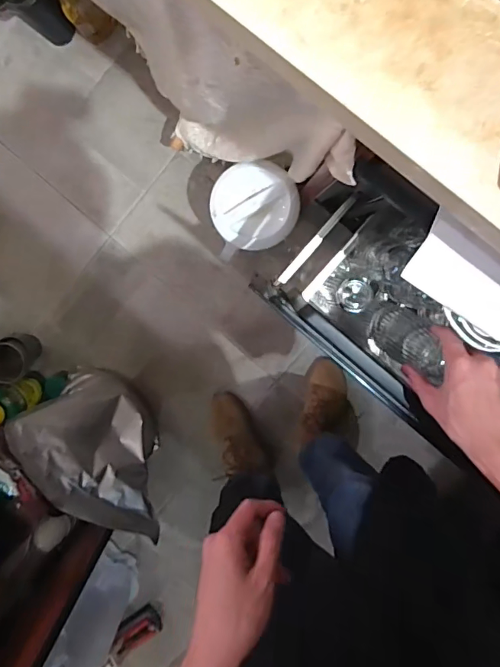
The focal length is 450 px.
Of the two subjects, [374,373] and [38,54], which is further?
[38,54]

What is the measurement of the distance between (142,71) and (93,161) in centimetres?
25.6

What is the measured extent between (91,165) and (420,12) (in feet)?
3.19

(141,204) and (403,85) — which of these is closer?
(403,85)

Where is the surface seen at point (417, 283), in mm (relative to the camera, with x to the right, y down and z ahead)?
(160, -53, 460)

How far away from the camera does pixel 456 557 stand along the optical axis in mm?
552

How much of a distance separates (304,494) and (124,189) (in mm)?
878

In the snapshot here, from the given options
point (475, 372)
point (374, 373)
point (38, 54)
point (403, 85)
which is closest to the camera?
point (403, 85)

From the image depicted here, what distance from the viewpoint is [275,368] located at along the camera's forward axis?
1.16 meters

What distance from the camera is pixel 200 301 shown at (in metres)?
1.16

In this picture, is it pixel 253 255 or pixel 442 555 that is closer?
pixel 442 555

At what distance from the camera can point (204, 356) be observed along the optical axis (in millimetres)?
1203

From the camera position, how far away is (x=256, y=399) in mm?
1175

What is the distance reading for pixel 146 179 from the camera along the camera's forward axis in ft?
3.60

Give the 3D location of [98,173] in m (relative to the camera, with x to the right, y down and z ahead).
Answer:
(-0.397, -0.417, 1.092)

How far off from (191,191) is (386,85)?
83.1 cm

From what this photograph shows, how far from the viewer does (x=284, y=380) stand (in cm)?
116.6

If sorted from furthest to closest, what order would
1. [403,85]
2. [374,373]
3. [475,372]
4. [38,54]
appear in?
1. [38,54]
2. [374,373]
3. [475,372]
4. [403,85]

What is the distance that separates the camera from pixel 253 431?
1.19m

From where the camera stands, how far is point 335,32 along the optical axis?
29.7cm

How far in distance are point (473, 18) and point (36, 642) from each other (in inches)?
34.90

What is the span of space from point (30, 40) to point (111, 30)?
226mm

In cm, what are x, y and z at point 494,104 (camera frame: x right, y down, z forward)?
(16.8, -16.0, 31.2)
